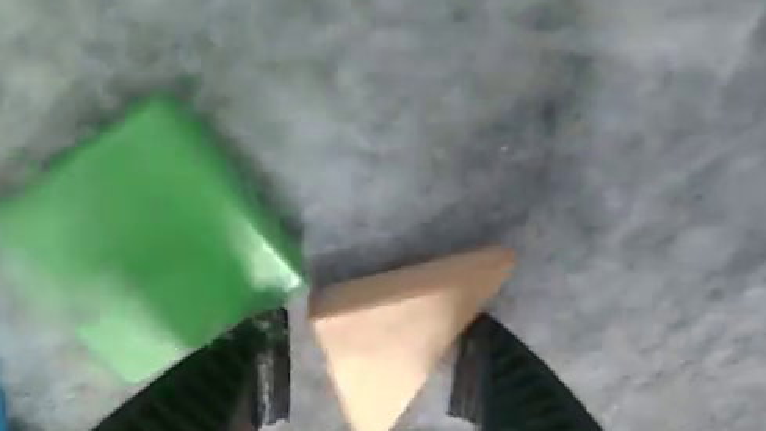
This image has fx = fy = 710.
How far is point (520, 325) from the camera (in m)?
0.125
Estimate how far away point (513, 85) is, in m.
0.101
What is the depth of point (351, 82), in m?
0.101
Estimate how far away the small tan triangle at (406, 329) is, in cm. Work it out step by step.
Real size: about 2.0 cm
Opposite edges: (344, 282), (441, 356)
Size in pixels = sqrt((441 - 344)^2 + (356 - 282)^2) = 122 px
Depth = focal length * real size / size in pixels = 710 * 2.0 / 122 = 11.6 cm
